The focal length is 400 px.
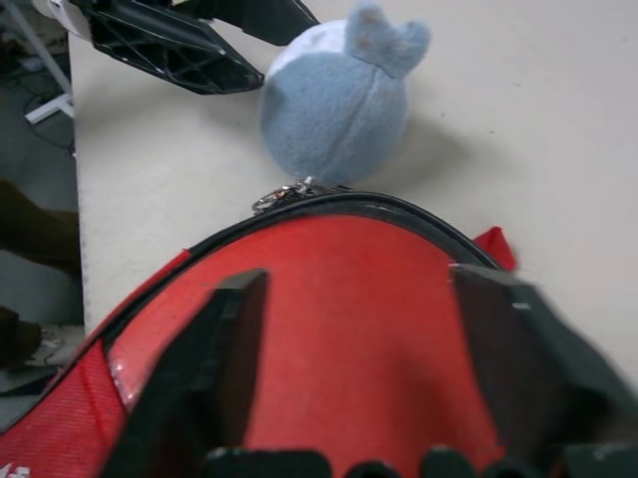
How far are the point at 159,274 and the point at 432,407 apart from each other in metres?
0.13

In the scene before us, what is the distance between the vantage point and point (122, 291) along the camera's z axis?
0.20 m

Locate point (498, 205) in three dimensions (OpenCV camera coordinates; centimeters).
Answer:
(9.5, -1.7, 20.1)

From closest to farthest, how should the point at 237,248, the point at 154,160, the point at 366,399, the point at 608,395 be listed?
the point at 608,395, the point at 366,399, the point at 237,248, the point at 154,160

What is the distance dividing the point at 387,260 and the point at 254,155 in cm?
11.9

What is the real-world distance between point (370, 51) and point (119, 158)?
0.18 m

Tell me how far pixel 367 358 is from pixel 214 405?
0.299 ft

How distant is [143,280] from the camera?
0.20 meters

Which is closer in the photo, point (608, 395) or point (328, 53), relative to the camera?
point (608, 395)

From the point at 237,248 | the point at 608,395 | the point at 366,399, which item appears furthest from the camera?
the point at 237,248

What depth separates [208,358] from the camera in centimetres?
6.6

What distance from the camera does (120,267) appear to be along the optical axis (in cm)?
21.1

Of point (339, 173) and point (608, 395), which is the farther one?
point (339, 173)

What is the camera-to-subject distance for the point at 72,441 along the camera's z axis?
140 mm

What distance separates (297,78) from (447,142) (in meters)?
0.10

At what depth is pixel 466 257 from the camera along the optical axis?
16.5cm

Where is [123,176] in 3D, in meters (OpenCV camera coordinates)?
(-0.123, -0.040, 0.251)

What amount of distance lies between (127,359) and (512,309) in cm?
14.7

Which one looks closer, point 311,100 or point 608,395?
point 608,395

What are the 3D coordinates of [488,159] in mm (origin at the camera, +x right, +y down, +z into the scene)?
(98, -44, 220)

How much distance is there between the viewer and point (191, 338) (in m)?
0.07

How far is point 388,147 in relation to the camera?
0.637ft

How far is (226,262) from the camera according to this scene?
0.600 ft
